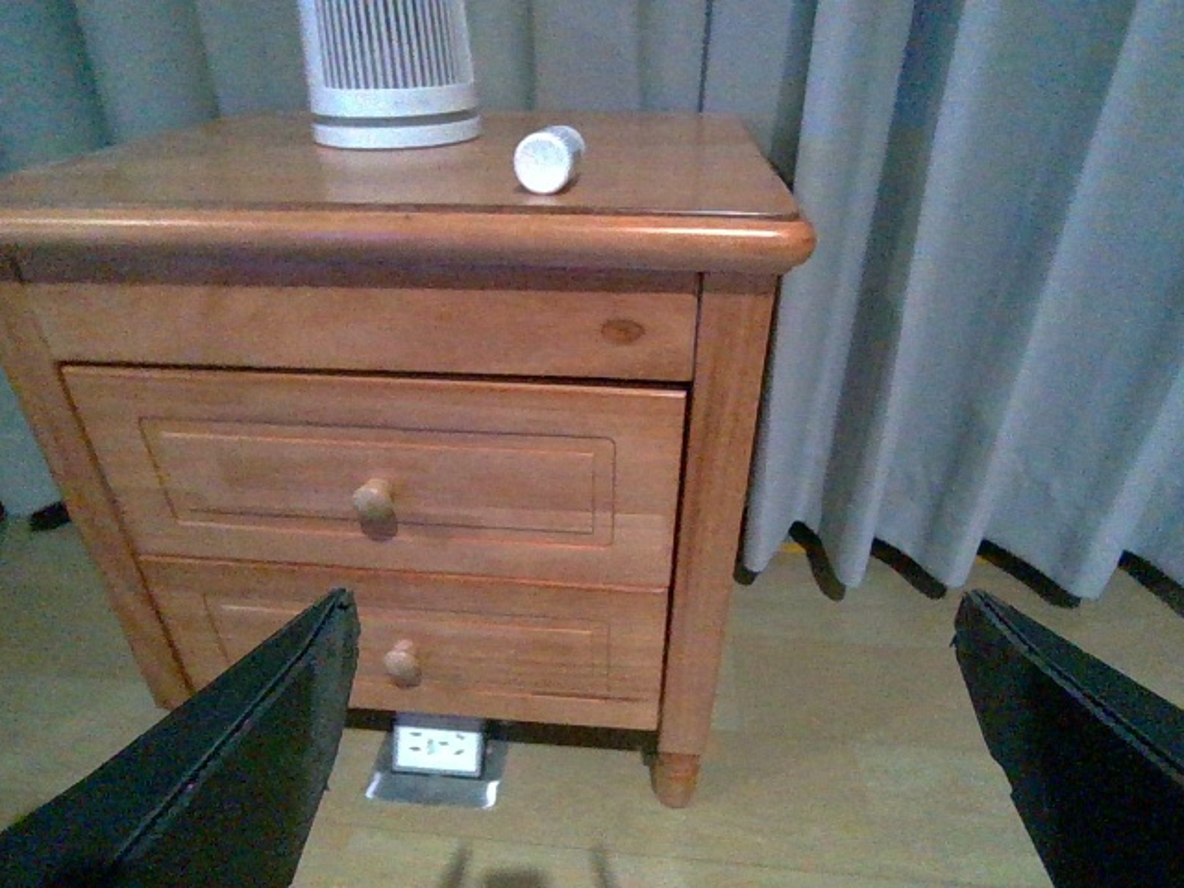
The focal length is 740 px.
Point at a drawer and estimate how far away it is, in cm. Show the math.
Position in the image: (504, 480)
Opposite edges: (98, 460), (676, 489)
Size in pixels = √((676 − 98)² + (489 − 460)²) = 579 px
Actual size ≈ 37.3 cm
Distance from the camera = focal length × actual size / size in pixels = 740 × 37.3 / 579 = 47.7 cm
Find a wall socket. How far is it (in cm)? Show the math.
Position in the image: (433, 744)
Opposite edges: (395, 742), (483, 748)
Size in pixels = √((483 − 395)² + (748 − 742)²) = 88 px
Actual size ≈ 8.2 cm
Distance from the camera = focal length × actual size / size in pixels = 740 × 8.2 / 88 = 69.0 cm
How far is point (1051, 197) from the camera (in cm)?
64.9
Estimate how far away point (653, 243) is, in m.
0.356
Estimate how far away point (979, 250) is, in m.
0.698
